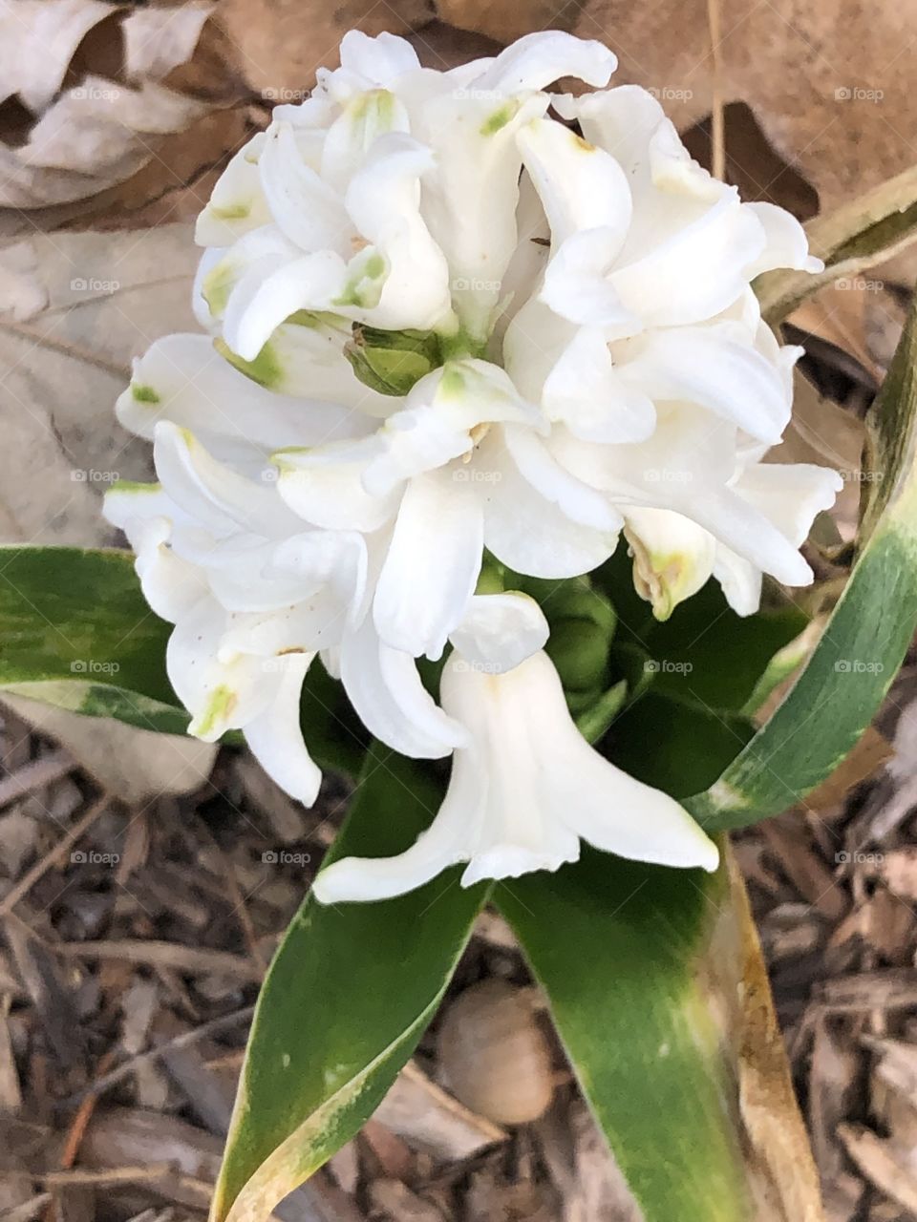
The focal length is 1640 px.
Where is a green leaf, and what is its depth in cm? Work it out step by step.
Position in the image: (697, 642)
Edge pixels: (597, 580), (768, 662)
Apparent span = √((768 - 597)² + (662 - 580)²) = 190 px
Physical span ≈ 2.1 cm
Distance = focal length × physical span / apparent span = 1640 × 2.1 / 190 = 18.1 cm
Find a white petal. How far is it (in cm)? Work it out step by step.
Position in the image: (232, 401)
Edge pixels: (130, 387), (367, 423)
Apparent span = √((367 - 130)² + (423 - 387)²) = 240 px
Physical span ≈ 2.3 cm
Distance = focal length × physical span / apparent span = 1640 × 2.3 / 240 = 15.7 cm
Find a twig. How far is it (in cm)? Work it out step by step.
Position in the image: (164, 957)
Edge pixels: (52, 947), (260, 972)
Apparent span = √((260 - 52)² + (972 - 947)²) = 209 px
Physical span ≈ 2.8 cm
Distance = focal length × physical span / apparent span = 1640 × 2.8 / 209 = 22.0 cm
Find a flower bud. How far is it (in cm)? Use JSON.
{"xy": [392, 357], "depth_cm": 14.3}
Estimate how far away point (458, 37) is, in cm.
22.1
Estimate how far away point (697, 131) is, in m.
0.217
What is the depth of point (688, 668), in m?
0.182
